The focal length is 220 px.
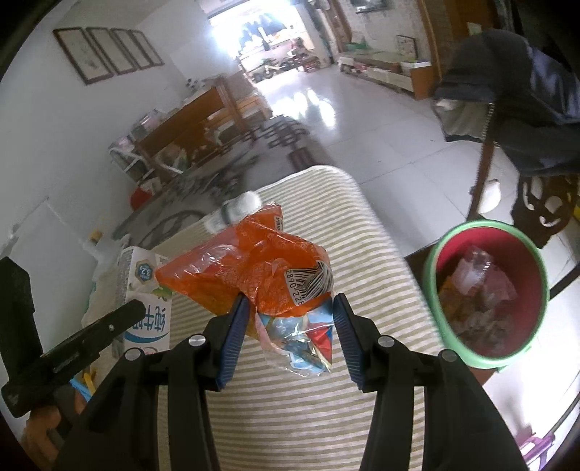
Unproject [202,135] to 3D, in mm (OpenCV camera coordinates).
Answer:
(-318, -390, 687)

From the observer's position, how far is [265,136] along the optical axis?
578 millimetres

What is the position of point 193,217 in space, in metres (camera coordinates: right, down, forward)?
(-0.228, -0.062, 0.487)

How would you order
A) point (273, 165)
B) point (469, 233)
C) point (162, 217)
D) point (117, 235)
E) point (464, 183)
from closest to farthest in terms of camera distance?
point (469, 233), point (273, 165), point (162, 217), point (117, 235), point (464, 183)

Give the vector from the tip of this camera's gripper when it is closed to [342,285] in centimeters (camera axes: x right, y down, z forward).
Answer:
(6.0, 1.3, 12.6)

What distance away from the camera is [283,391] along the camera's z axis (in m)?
0.21

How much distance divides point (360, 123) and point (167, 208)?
188.5 cm

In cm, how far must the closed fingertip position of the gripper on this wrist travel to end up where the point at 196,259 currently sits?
6.7

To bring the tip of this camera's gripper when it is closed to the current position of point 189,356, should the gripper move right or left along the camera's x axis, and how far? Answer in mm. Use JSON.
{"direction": "left", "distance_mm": 37}

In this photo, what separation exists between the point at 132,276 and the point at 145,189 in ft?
3.74

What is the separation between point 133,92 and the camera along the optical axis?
3.910ft

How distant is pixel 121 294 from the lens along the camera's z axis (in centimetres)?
15.5

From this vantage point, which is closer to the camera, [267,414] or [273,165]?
[267,414]

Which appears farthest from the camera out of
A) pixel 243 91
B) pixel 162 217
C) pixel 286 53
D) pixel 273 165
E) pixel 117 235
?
pixel 286 53

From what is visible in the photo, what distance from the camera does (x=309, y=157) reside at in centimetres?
42.8

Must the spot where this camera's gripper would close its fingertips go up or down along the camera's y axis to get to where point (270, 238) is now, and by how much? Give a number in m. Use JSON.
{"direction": "up", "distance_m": 0.039}

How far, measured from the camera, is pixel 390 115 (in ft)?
5.61

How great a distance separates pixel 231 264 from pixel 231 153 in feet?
1.87

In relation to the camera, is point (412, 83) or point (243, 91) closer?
point (412, 83)

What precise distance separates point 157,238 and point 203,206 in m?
0.17

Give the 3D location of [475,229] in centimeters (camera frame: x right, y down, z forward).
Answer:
(32.4, -2.5, 29.0)

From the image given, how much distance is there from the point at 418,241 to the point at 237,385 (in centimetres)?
107.0

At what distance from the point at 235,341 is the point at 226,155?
0.63 meters

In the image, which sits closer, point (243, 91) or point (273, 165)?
point (273, 165)

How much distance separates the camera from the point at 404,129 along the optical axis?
152.7cm

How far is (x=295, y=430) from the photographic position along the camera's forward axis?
0.578ft

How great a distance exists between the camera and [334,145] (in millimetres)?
1732
